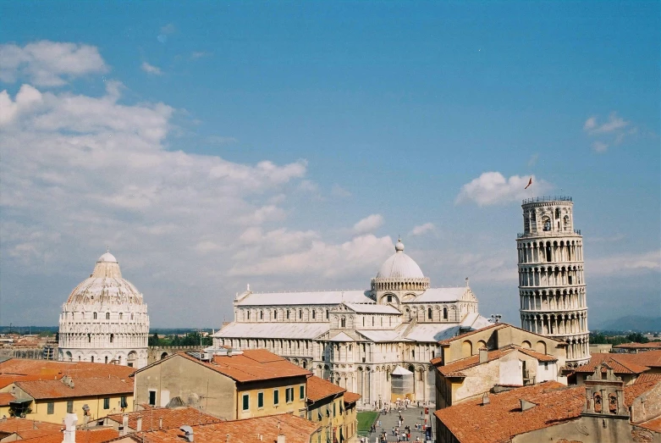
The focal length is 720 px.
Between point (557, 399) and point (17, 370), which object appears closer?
point (557, 399)

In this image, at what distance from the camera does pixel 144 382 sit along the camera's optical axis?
36844mm

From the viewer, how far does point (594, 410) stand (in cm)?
2245

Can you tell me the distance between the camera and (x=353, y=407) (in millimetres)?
51594

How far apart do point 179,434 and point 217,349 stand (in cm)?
1732

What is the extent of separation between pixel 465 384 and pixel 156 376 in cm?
1588

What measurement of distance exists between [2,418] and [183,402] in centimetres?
1135

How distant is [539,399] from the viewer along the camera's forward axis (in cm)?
2953

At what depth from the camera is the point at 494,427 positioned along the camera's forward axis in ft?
88.3

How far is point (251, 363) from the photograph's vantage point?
39469 millimetres

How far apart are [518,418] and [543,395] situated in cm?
378

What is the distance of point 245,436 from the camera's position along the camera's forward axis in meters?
28.1

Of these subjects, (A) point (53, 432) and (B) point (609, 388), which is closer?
(B) point (609, 388)

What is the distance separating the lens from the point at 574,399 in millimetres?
27516

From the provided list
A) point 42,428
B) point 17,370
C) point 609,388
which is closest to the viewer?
point 609,388

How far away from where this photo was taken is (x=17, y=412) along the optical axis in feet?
139

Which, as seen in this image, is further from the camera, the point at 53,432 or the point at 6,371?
the point at 6,371

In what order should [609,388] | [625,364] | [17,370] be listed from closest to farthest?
1. [609,388]
2. [625,364]
3. [17,370]

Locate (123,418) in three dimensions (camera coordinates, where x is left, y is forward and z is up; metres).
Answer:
(8.92, 30.83, -8.48)

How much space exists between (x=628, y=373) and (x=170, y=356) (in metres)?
32.9

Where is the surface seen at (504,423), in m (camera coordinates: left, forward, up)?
(-6.55, 26.91, -7.60)

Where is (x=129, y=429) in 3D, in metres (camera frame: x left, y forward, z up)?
(8.32, 29.59, -8.56)

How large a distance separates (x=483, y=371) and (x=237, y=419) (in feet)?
43.7
